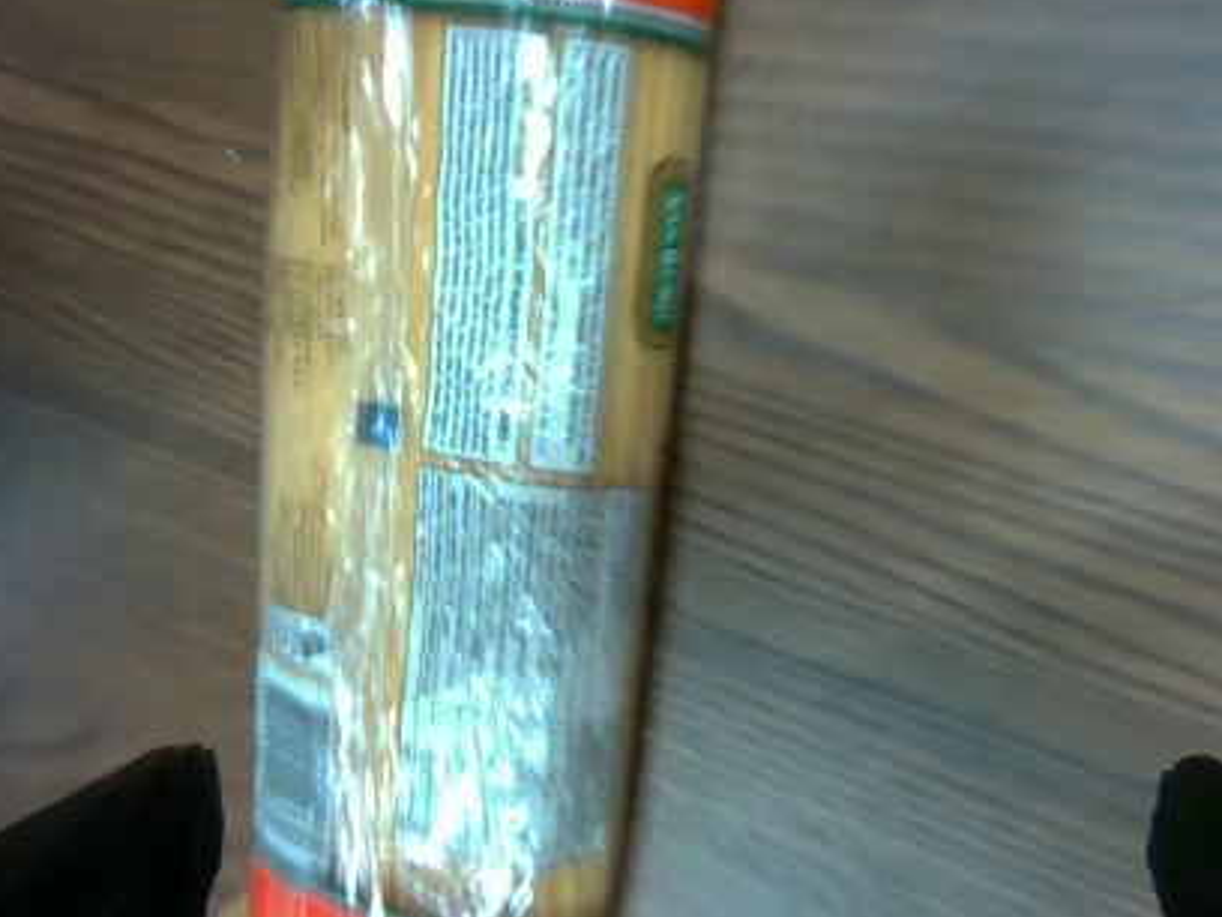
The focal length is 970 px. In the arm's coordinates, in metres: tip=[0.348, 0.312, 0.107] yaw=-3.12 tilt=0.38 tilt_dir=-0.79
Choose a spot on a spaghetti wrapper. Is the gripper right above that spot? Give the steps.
Spaghetti wrapper: pixel (498, 31)
Spot straight below the gripper: (833, 541)
Error right in the image ~ -0.054 m
Error up in the image ~ 0.092 m
Image right, in the arm's axes = (cos(yaw), sin(yaw)) = (cos(-3.12), sin(-3.12)) = (-1.000, -0.022)
Image up, in the arm's axes = (-sin(yaw), cos(yaw)) = (0.022, -1.000)
Move = error right * image right + error up * image up = -0.054 * (-1.000, -0.022) + 0.092 * (0.022, -1.000) = (0.056, -0.091) m
Goal = tip + move = (0.348, 0.312) + (0.056, -0.091) = (0.404, 0.221) m
Distance to move = sqrt(0.056**2 + (-0.091)**2) = 0.107 m
Lined up (within 0.02 m)? 0.107 >= 0.02, so no
